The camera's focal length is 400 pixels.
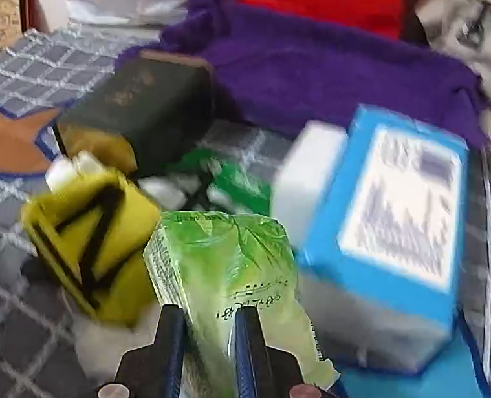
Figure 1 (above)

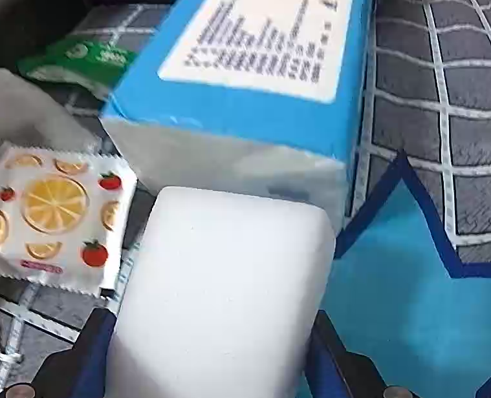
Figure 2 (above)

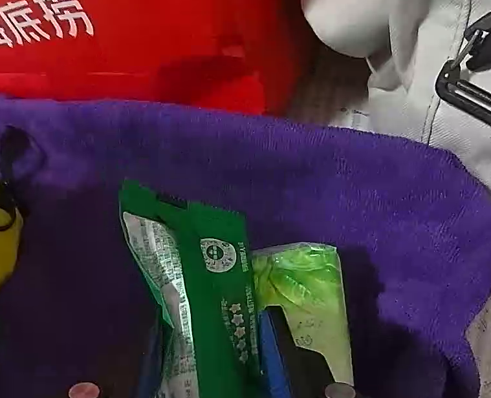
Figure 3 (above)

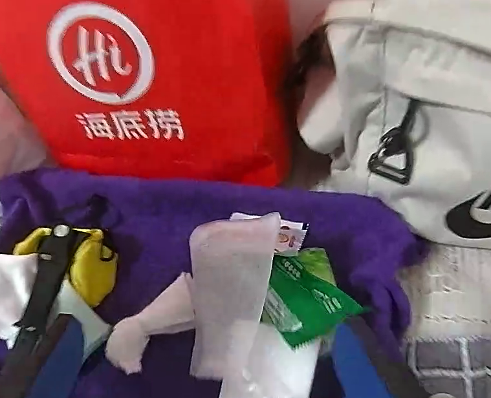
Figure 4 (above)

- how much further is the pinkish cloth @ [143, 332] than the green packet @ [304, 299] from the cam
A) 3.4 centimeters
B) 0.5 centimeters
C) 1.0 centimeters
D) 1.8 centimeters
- A) 3.4 centimeters
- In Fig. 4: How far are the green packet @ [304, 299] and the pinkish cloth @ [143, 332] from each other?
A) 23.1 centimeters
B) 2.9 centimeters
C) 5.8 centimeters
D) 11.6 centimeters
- D) 11.6 centimeters
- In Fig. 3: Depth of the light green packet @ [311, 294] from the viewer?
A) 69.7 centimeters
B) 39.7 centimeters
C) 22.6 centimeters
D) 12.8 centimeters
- D) 12.8 centimeters
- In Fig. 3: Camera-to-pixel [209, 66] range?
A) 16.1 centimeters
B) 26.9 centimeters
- A) 16.1 centimeters
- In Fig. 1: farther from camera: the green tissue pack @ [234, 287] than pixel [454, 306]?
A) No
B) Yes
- A) No
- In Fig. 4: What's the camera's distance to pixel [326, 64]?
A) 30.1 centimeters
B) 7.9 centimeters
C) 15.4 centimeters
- A) 30.1 centimeters
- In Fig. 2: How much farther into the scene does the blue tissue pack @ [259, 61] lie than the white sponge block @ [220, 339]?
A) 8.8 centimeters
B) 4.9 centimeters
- B) 4.9 centimeters
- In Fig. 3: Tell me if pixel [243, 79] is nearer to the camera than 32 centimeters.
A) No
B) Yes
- B) Yes
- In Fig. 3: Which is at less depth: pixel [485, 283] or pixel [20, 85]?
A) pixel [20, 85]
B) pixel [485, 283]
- B) pixel [485, 283]
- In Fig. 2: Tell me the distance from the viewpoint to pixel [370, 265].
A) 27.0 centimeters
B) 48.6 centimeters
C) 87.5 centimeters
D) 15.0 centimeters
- D) 15.0 centimeters
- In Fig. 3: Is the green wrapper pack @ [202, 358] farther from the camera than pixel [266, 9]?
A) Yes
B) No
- B) No
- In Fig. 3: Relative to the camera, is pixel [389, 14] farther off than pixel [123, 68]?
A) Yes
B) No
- B) No
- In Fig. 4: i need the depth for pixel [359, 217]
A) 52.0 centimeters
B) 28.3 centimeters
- B) 28.3 centimeters
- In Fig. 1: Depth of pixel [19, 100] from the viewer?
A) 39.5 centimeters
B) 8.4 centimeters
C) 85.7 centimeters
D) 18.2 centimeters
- A) 39.5 centimeters
